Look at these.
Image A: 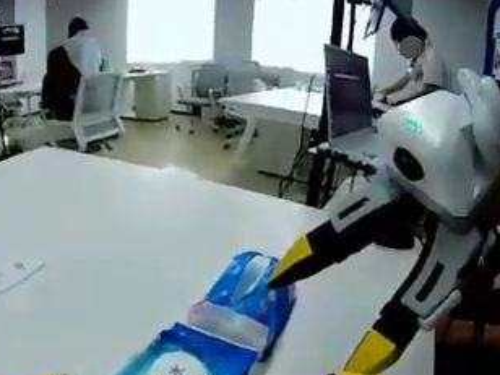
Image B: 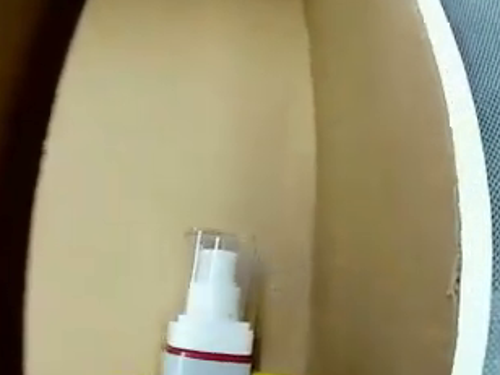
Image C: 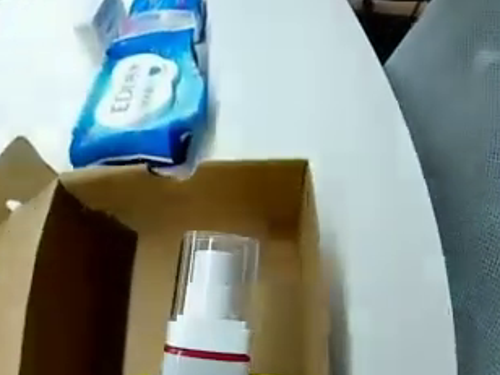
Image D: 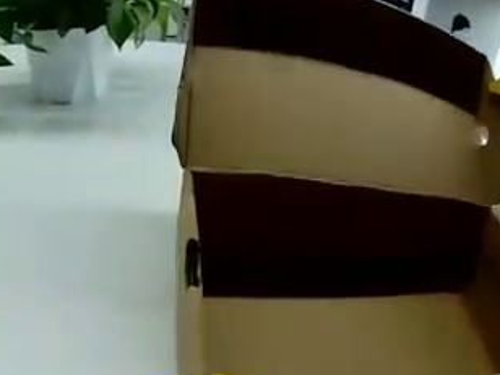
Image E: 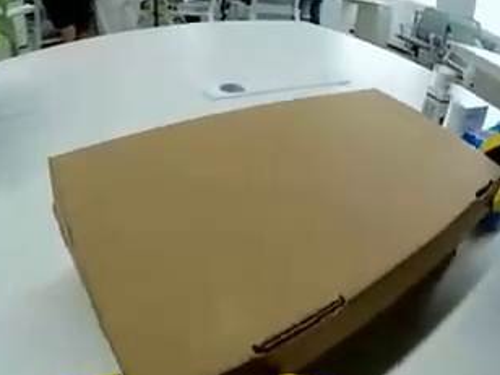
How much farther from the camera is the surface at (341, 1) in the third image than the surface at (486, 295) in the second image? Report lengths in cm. 29.1 centimeters
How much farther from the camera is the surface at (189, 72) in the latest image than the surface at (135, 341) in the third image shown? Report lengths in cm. 36.4 centimeters
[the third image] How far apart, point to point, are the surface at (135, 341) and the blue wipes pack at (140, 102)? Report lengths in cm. 20.6 centimeters
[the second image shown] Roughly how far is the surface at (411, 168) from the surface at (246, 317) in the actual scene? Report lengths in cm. 9.2 centimeters
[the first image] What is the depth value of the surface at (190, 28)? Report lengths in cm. 491.9 centimeters
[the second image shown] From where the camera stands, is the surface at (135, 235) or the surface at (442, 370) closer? The surface at (442, 370)
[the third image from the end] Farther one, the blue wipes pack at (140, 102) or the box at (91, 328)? The blue wipes pack
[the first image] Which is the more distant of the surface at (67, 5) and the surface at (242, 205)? The surface at (67, 5)
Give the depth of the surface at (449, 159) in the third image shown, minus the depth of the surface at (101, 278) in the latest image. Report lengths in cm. 16.7 centimeters
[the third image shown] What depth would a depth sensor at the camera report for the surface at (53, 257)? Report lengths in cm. 17.5 centimeters
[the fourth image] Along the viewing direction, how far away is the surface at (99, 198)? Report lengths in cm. 31.0 centimeters
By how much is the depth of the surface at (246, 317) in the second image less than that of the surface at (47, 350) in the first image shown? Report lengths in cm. 17.3 centimeters
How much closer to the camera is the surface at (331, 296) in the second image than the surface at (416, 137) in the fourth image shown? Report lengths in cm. 14.5 centimeters
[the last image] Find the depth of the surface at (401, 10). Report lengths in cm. 436.7 centimeters
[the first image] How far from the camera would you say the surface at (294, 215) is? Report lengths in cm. 70.5 centimeters
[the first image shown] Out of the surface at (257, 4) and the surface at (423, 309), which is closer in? The surface at (423, 309)
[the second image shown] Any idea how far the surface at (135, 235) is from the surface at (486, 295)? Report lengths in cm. 20.3 centimeters
